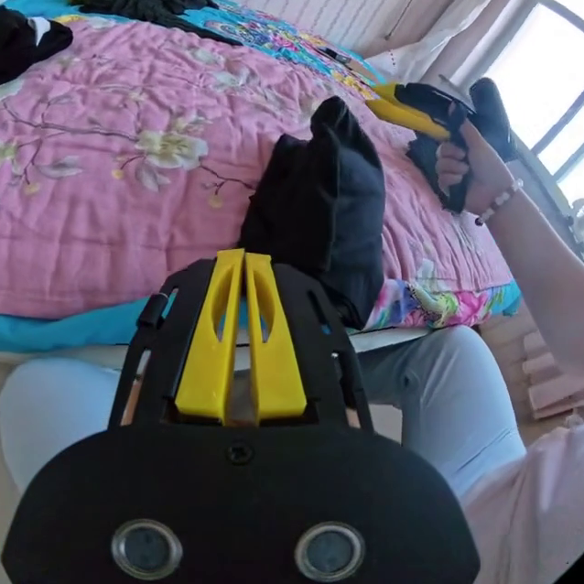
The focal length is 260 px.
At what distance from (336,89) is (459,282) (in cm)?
98.6

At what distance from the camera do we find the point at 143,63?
1.436ft

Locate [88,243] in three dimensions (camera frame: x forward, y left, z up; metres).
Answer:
(0.266, 0.268, 0.057)

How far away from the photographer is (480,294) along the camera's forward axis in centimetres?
83.9

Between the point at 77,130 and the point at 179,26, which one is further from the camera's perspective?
the point at 179,26

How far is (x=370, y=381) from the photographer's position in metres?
0.76

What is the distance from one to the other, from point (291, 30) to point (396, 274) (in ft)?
7.33

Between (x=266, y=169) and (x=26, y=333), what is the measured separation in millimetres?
503

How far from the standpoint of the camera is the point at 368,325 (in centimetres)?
52.4

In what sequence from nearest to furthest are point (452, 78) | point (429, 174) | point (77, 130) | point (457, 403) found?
point (77, 130)
point (457, 403)
point (429, 174)
point (452, 78)

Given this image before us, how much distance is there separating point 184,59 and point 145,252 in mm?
709

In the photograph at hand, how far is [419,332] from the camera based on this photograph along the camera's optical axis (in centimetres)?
68.4

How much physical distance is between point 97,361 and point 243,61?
102.2 cm

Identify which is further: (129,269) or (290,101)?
(290,101)

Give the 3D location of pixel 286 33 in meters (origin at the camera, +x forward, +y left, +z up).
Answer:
(1.288, -0.052, 1.890)

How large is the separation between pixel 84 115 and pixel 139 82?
0.20 meters

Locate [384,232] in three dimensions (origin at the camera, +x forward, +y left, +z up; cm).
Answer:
(60.3, -23.0, 13.9)

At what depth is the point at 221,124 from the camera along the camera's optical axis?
1.570 feet

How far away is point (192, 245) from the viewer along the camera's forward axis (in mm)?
348

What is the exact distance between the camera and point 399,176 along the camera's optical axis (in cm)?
81.8

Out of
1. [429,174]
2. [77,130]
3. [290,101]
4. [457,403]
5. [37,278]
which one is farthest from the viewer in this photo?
[429,174]

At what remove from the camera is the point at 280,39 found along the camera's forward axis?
112.0cm

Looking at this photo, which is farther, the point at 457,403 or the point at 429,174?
the point at 429,174
